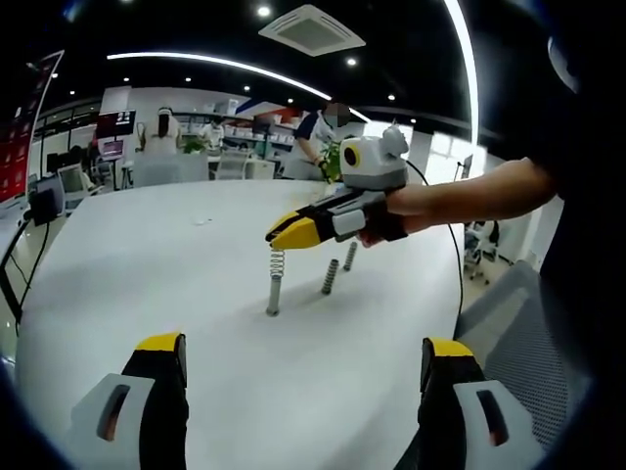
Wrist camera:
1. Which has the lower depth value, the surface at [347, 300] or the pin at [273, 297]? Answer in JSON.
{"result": "pin at [273, 297]"}
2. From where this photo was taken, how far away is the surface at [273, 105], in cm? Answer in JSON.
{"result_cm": 461.9}
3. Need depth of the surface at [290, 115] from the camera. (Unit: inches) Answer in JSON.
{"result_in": 194.4}
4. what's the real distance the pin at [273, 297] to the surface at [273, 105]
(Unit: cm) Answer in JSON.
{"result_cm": 582.8}
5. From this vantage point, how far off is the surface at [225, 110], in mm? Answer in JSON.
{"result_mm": 3939}
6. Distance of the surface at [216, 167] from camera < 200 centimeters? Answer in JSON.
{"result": false}
